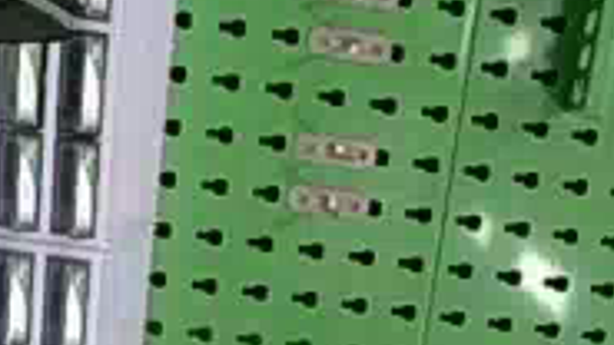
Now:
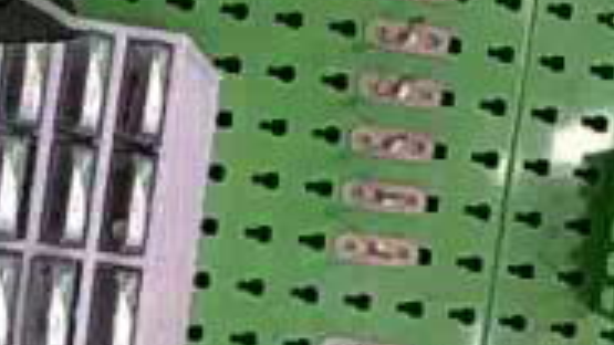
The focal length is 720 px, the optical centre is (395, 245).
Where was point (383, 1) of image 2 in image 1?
out of view
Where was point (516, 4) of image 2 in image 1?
out of view
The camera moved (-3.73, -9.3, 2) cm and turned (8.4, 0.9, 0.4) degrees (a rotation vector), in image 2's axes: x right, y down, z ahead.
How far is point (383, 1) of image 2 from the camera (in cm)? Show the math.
Same point in image 1: out of view, so can't triangulate
Depth by eye ≈ 68.8 cm
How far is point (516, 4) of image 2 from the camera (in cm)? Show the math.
Same point in image 1: out of view, so can't triangulate
Depth by eye ≈ 70.4 cm
